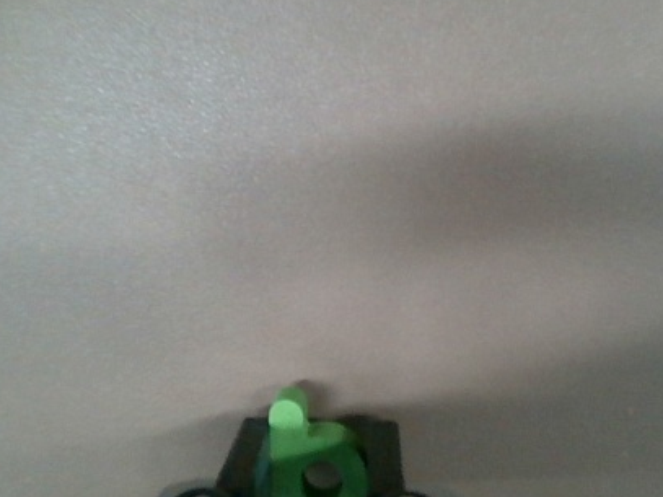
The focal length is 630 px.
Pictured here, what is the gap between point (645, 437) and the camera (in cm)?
15.8

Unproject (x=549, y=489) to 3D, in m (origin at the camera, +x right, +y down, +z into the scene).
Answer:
(0.057, 0.063, 0.164)

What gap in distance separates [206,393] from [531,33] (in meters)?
0.123

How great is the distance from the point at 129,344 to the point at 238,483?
2.29 inches

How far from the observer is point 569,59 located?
14.5cm

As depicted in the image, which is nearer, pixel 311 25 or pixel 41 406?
pixel 311 25

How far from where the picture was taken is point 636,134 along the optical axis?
0.145 metres

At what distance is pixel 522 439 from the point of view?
16.2cm

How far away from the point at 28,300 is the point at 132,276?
0.030 metres

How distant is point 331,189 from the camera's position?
15.7cm

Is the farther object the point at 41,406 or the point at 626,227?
the point at 41,406

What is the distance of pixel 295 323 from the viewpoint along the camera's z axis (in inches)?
6.48

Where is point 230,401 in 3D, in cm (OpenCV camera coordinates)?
(-2.7, 4.1, 17.1)

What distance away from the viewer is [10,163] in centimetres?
16.7

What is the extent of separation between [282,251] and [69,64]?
72 millimetres

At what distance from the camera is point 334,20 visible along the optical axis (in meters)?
0.150

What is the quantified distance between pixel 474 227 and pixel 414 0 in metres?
0.056

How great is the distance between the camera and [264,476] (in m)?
0.152

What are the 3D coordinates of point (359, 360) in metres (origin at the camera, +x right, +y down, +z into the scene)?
(0.007, 0.029, 0.164)

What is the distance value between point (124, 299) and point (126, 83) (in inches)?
2.19
